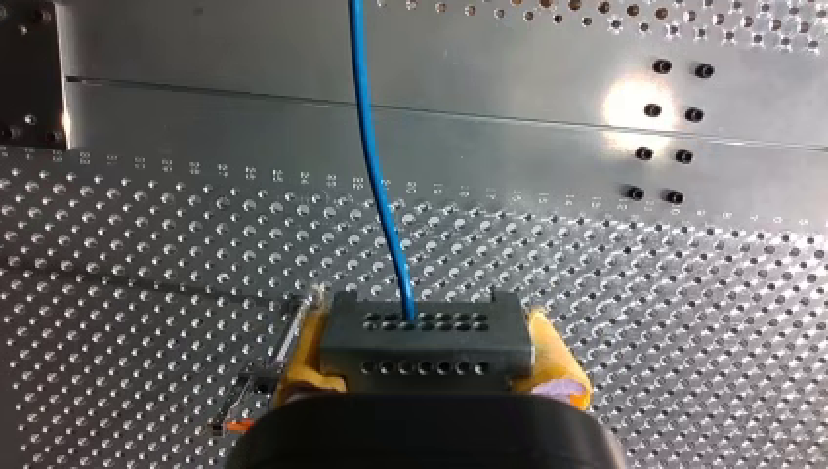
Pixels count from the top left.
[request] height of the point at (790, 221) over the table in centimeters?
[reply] 0.0
